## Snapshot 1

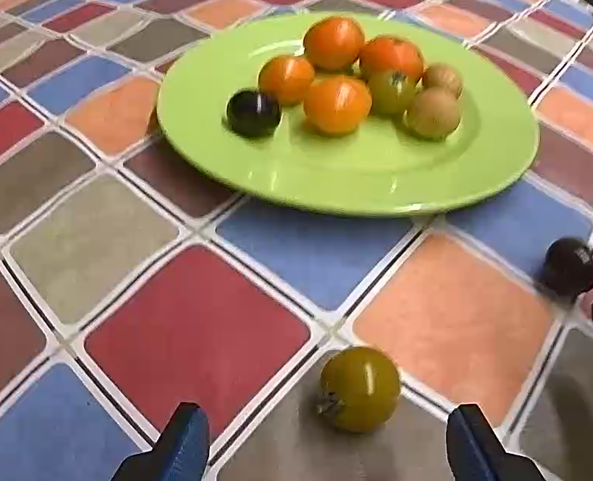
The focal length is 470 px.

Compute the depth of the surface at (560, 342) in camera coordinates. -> 17 cm
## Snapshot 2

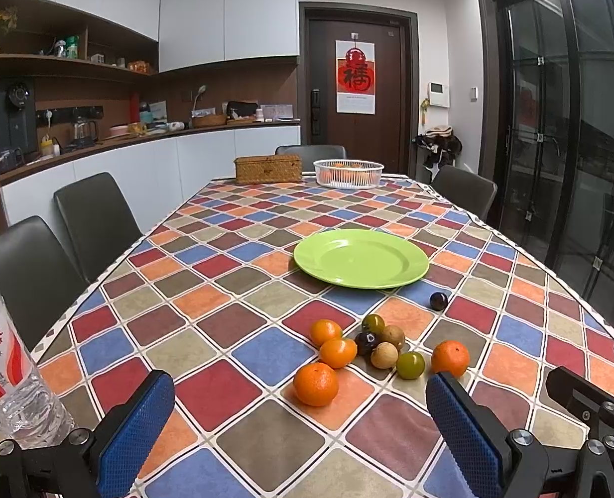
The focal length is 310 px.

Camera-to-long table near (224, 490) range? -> 17 cm
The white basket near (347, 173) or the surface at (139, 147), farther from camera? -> the surface at (139, 147)
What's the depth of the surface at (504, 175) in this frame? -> 179 cm
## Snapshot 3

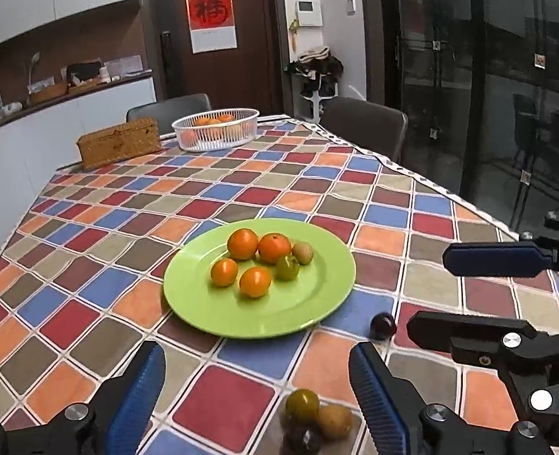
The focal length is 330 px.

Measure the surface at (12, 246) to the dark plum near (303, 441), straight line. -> 66 cm
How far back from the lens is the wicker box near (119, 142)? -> 90 cm
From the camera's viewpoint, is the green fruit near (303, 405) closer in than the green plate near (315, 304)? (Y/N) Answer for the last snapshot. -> Y
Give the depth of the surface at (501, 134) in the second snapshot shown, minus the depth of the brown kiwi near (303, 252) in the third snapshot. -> 130 cm
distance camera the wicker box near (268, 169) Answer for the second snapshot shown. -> 114 cm
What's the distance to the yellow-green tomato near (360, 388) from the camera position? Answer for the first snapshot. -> 13 cm
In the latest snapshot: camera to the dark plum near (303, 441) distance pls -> 20 cm
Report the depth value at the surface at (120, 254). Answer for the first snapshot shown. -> 20 cm
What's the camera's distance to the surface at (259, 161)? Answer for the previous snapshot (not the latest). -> 112 cm
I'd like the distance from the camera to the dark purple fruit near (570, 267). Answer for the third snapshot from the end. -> 18 cm
